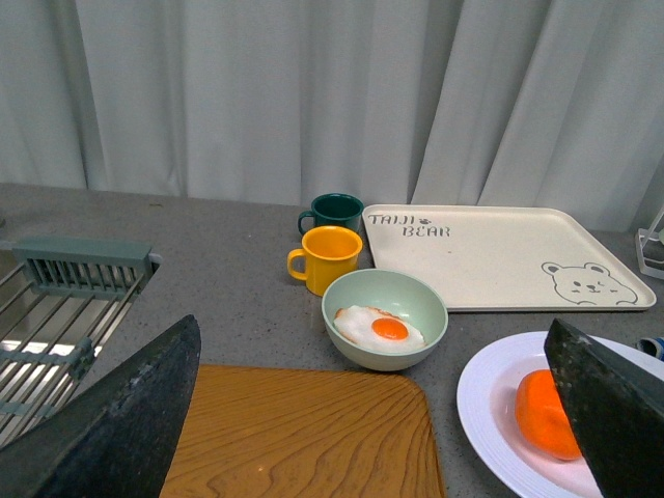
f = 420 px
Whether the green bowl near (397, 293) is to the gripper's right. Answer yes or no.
Yes
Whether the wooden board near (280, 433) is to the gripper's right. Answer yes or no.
No
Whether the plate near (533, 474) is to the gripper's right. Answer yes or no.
Yes
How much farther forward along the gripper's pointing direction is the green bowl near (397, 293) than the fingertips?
Around 33.5 cm
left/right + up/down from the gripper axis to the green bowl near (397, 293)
Right 7.1 cm, down 22.5 cm
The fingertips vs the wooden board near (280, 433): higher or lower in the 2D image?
Higher
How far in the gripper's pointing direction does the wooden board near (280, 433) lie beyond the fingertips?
Around 16.1 cm
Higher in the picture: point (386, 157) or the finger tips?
Point (386, 157)
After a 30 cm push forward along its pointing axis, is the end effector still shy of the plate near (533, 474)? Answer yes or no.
No
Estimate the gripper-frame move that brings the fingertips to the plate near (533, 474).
Right 15.5 cm, down 25.5 cm, forward 12.1 cm
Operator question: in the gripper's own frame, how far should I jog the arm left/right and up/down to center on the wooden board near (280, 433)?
Left 5.5 cm, down 25.5 cm
